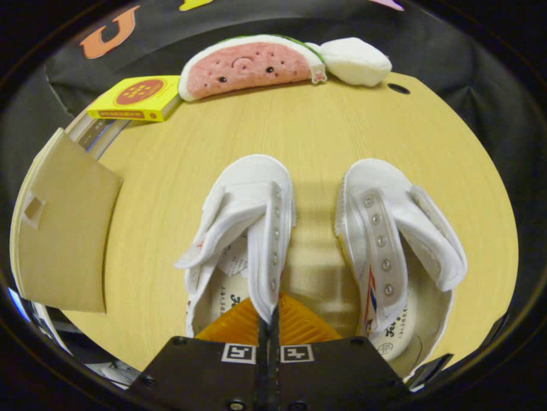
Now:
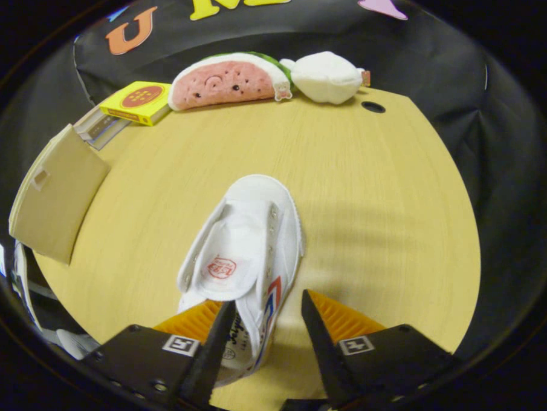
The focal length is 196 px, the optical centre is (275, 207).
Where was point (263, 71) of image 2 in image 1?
[298, 52]
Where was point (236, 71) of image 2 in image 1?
[268, 52]
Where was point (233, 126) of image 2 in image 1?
[280, 111]
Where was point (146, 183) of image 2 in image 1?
[196, 187]
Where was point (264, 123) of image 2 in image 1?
[314, 106]
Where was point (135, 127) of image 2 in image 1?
[137, 127]
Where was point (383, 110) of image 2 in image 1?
[407, 91]
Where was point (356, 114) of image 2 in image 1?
[388, 96]
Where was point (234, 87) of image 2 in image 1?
[268, 69]
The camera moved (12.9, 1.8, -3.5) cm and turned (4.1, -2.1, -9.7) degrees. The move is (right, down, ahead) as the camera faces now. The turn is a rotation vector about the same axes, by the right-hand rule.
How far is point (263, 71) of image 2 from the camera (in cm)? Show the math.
Match in image 1: (298, 52)
Lens distortion: too large to triangulate
Depth ~ 29.4 cm
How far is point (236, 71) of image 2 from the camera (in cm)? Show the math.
Match in image 1: (268, 52)
Lens distortion: too large to triangulate
Depth ~ 29.2 cm
